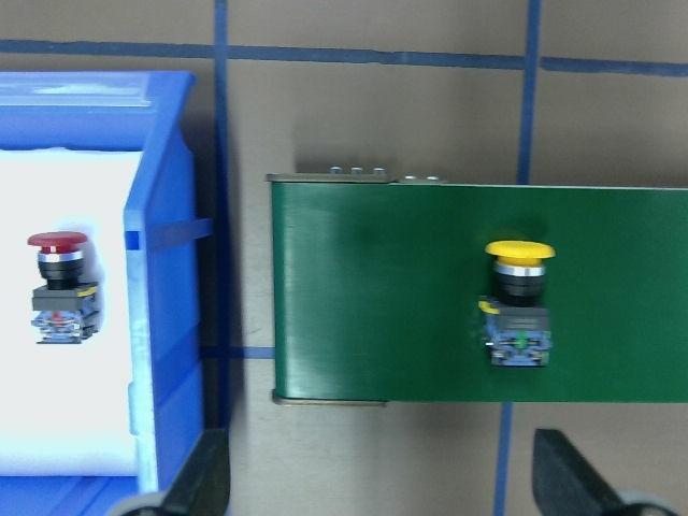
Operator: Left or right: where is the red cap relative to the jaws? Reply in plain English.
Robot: The red cap lies to the gripper's left.
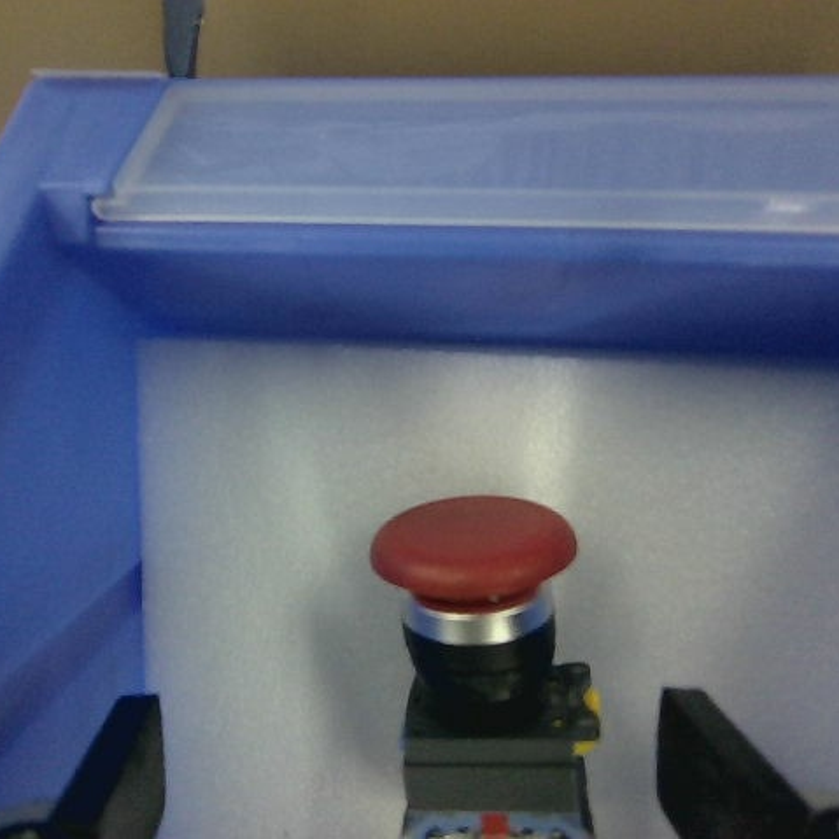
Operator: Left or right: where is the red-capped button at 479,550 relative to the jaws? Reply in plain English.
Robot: The red-capped button at 479,550 lies to the gripper's right.
